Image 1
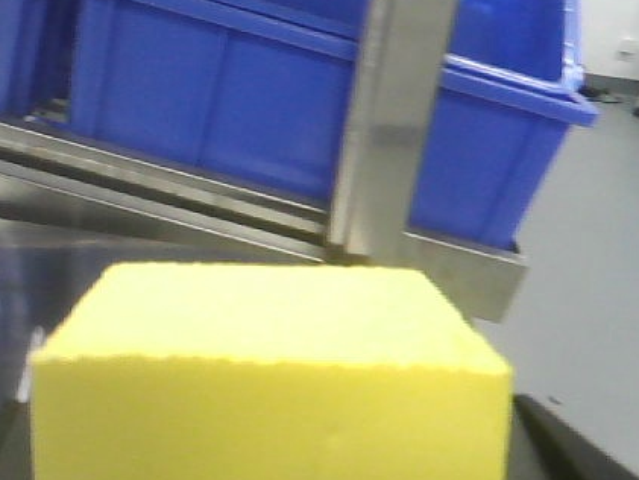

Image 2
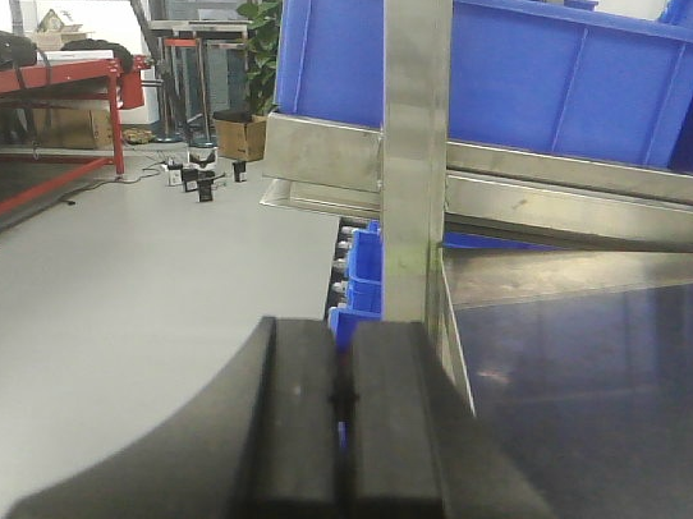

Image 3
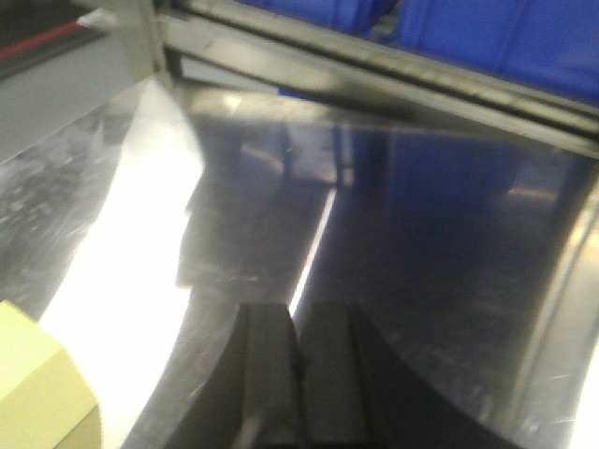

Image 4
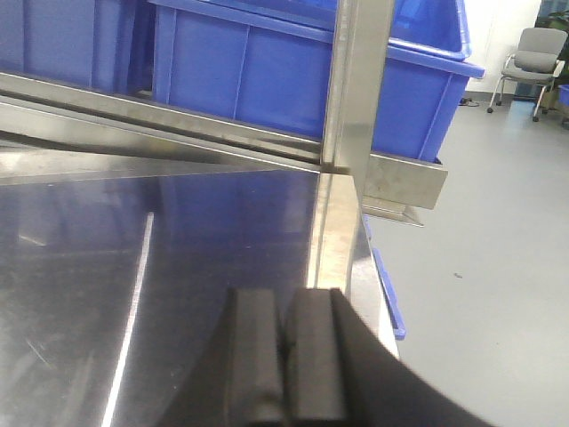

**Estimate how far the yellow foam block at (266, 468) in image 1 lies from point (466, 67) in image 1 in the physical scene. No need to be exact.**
Around 24 in, point to point.

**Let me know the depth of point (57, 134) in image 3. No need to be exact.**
Its depth is about 20 in.

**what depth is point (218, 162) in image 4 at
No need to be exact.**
Approximately 24 in.

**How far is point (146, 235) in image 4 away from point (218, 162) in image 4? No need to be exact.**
I'd say 9 in.

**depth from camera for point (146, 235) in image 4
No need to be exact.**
Roughly 16 in from the viewpoint.

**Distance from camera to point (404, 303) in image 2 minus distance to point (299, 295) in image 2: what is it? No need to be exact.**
-59 in, approximately.

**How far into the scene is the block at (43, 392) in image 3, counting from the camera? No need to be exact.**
About 10 in.

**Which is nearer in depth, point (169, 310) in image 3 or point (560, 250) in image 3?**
Point (169, 310) in image 3.

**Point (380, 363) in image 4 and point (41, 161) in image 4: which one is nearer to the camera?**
Closer: point (380, 363) in image 4

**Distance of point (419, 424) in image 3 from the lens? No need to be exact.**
3 in or so.

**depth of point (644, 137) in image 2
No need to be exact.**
Around 28 in.

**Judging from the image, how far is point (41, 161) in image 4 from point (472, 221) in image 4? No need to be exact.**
Estimated: 87 in.

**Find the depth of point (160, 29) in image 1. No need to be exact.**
Its depth is about 26 in.

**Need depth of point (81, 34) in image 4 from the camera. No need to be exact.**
24 in, roughly.

